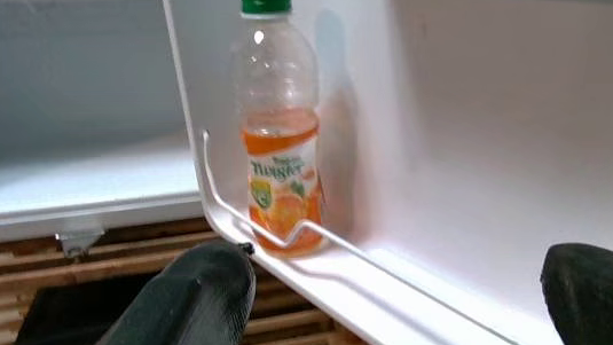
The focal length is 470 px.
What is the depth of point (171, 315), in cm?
6.7
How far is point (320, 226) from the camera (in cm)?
37.6
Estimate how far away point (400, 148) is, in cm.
31.2
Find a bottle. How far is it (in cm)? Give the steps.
Position in the image: (277, 83)
Opposite edges: (237, 108), (316, 105)
Size in the image = sqrt((316 - 237)**2 + (108 - 105)**2) = 79 px
Actual size ~ 5.7 cm
Distance = focal length * actual size / size in the image = 470 * 5.7 / 79 = 33.9 cm
